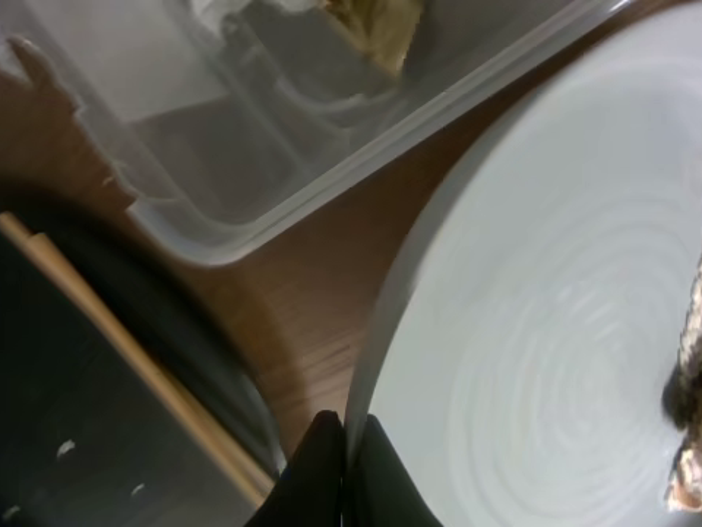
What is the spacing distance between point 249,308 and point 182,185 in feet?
0.443

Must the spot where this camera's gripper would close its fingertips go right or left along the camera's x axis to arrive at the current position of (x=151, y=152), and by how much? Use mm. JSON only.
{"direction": "left", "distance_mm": 57}

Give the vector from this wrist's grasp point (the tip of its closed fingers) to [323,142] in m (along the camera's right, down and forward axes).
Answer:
(-0.011, -0.088, 0.116)

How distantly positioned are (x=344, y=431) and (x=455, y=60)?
154mm

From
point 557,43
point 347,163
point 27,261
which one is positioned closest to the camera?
point 557,43

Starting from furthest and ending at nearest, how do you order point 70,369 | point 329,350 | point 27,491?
point 27,491 > point 70,369 > point 329,350

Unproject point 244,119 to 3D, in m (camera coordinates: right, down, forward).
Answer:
(-0.048, -0.065, 0.213)

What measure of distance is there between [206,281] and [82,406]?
0.516ft

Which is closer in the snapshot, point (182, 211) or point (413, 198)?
point (182, 211)

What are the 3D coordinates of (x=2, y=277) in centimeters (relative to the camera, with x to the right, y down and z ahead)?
(-22.2, 0.9, 29.7)

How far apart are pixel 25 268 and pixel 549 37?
30.9cm

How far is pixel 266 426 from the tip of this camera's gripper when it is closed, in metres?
0.219

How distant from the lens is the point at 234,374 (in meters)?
0.283

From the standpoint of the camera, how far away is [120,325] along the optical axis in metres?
0.285

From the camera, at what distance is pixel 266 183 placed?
0.755 feet

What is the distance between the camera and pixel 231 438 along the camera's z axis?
0.306 m

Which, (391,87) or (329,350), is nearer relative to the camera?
(391,87)

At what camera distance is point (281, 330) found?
26.6cm

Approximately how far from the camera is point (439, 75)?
0.621ft

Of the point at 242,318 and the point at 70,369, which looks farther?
the point at 70,369

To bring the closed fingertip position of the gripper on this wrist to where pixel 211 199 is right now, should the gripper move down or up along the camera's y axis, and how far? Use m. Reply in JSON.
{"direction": "up", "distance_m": 0.054}

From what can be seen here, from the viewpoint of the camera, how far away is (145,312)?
0.279 metres

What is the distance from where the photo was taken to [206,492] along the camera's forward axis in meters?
0.339

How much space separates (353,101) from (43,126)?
173mm

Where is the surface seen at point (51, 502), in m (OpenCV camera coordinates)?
(-0.255, 0.204, 0.398)

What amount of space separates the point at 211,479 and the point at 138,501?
82mm

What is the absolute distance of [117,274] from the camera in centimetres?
27.1
